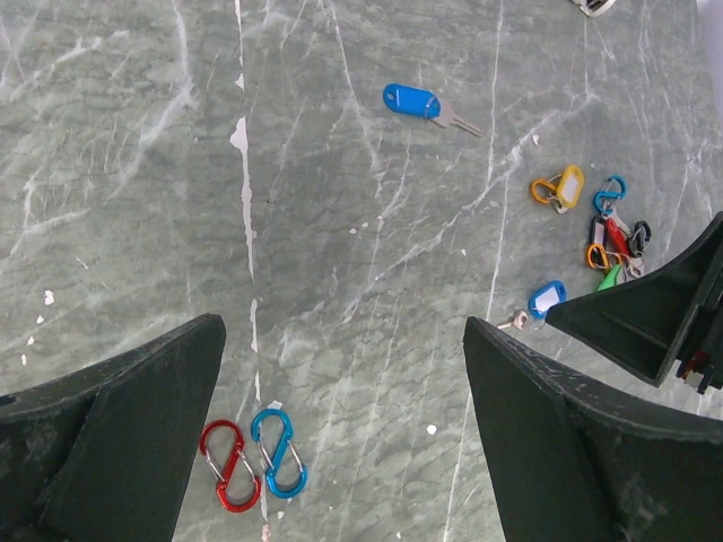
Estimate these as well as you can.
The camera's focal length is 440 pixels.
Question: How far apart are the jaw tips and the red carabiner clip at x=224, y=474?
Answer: 14.4cm

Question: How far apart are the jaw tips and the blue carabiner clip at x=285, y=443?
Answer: 13.6cm

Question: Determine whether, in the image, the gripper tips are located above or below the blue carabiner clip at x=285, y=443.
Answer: above

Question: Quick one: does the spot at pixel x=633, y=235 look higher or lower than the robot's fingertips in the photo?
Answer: higher

